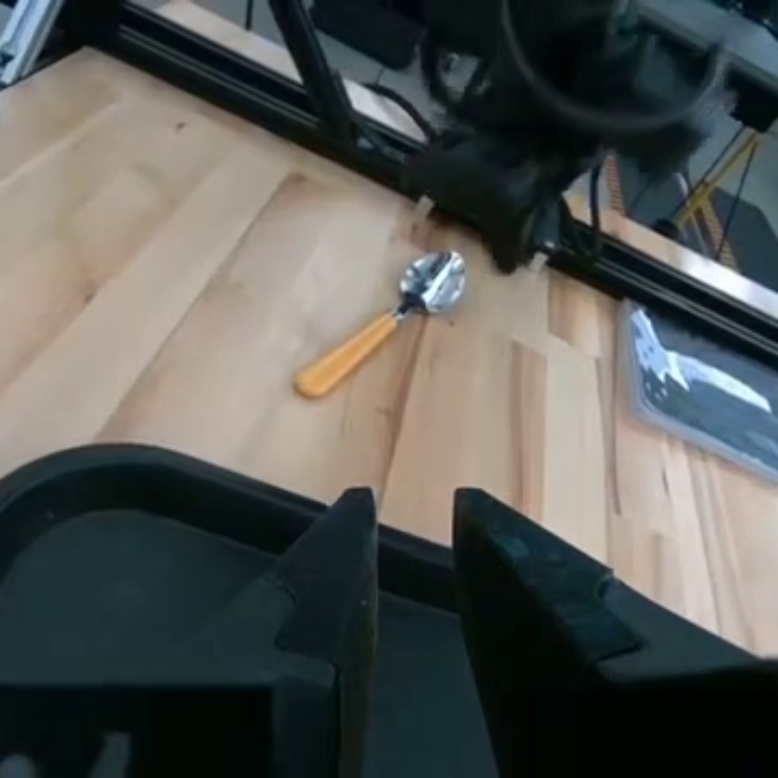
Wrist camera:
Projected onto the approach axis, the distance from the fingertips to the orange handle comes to two hundred eighty-two millimetres.
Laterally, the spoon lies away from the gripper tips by forty-four millimetres right.
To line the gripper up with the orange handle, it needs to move thirty-one millimetres left.
